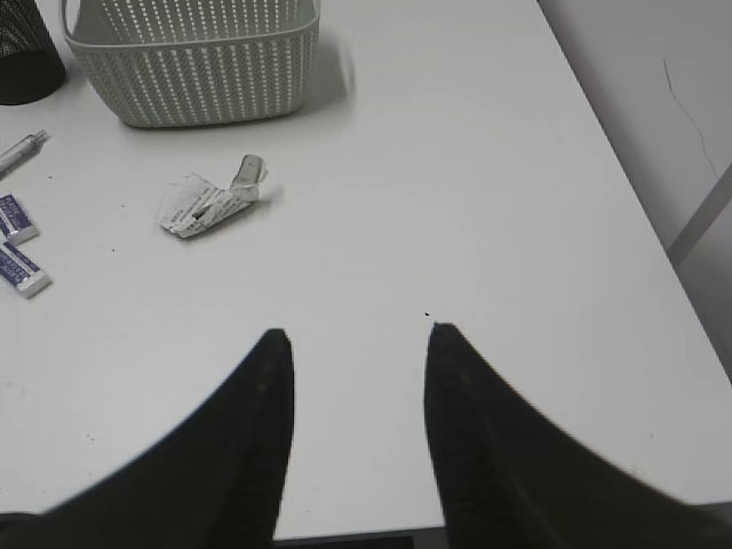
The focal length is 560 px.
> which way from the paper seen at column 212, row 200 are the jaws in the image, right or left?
Right
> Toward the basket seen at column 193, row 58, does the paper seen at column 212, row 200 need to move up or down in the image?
Up
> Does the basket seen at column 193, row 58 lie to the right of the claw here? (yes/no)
No
